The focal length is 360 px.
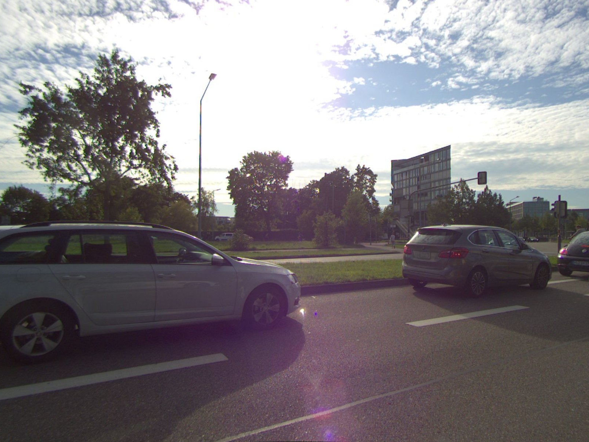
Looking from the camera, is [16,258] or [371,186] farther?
[371,186]

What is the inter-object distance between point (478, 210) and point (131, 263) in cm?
8316

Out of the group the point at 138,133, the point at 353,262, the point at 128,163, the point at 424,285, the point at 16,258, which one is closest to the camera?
the point at 16,258

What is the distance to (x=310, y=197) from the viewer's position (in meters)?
77.8

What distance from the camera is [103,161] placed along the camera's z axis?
71.2 ft

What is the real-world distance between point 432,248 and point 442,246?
0.22 meters

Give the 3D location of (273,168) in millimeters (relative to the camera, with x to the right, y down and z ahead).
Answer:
(-4527, -10859, 78560)

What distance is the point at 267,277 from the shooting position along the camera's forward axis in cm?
523

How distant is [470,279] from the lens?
7.81m

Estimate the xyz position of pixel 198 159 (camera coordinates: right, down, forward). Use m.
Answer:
(-5.98, -3.66, 22.70)

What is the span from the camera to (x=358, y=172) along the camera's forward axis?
75.5m

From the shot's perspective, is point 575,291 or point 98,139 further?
point 98,139

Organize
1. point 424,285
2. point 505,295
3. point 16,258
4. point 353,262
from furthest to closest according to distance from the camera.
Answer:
1. point 353,262
2. point 424,285
3. point 505,295
4. point 16,258

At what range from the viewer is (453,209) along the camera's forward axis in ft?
251

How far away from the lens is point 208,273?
4821mm

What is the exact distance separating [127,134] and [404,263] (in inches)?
672

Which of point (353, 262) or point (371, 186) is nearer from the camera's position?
point (353, 262)

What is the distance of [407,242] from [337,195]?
68.4m

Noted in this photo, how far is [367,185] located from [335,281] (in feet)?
226

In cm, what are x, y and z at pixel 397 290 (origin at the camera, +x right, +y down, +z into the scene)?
(243, 159, 853)

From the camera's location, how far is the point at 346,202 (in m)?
44.8

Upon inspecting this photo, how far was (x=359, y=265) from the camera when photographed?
1134cm

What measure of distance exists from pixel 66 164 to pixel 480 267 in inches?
853
